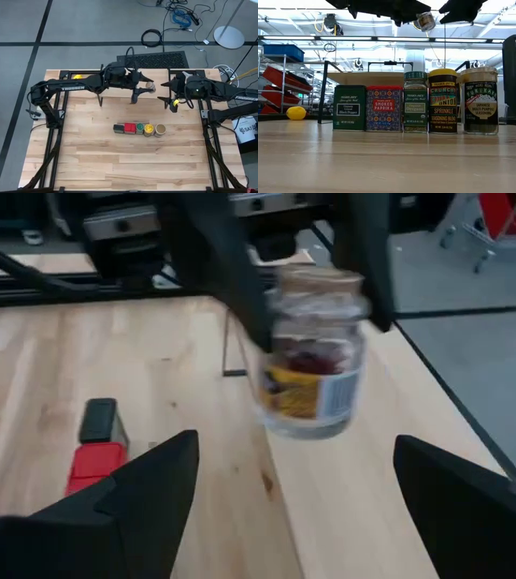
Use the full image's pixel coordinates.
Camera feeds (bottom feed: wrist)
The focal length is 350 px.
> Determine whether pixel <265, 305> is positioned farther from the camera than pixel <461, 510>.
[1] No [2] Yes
2
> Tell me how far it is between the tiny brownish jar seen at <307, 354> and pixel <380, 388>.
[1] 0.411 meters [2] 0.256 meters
2
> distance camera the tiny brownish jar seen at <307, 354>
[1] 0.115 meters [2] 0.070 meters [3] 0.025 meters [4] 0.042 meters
1
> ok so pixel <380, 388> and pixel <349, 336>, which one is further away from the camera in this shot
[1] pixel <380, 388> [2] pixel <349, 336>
1
